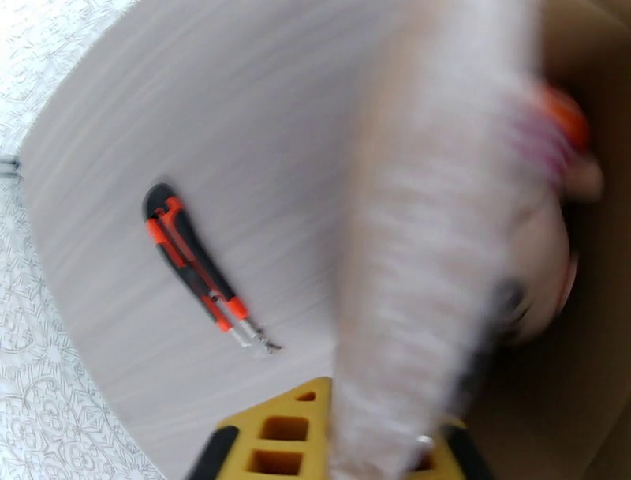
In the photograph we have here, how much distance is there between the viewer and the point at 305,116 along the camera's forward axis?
10.38 inches

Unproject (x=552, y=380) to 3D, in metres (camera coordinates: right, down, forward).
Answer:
(0.148, 0.100, 0.164)

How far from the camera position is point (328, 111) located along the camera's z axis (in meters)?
0.261

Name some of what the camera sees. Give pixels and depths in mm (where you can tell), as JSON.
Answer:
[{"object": "blurred box wall", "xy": [426, 236]}, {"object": "red-and-black utility knife", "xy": [197, 264], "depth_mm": 271}, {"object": "doll", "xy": [543, 253], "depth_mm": 148}]

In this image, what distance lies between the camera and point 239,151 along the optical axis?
272 mm

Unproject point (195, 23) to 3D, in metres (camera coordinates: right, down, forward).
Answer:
(-0.142, -0.214, 0.271)

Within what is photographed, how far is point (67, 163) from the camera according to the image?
0.300 m

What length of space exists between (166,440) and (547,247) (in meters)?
0.439

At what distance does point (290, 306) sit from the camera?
274mm

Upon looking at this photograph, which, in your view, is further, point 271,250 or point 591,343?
point 271,250

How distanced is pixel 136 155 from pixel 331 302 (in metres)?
0.240

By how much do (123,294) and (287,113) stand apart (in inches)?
9.93

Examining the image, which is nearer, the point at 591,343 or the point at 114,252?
the point at 591,343

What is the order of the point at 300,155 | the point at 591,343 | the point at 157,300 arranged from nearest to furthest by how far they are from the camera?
the point at 591,343
the point at 300,155
the point at 157,300

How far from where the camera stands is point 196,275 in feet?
0.886

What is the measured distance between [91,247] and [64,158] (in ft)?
0.420

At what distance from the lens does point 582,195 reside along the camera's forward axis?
0.531ft

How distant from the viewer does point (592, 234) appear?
0.161 meters
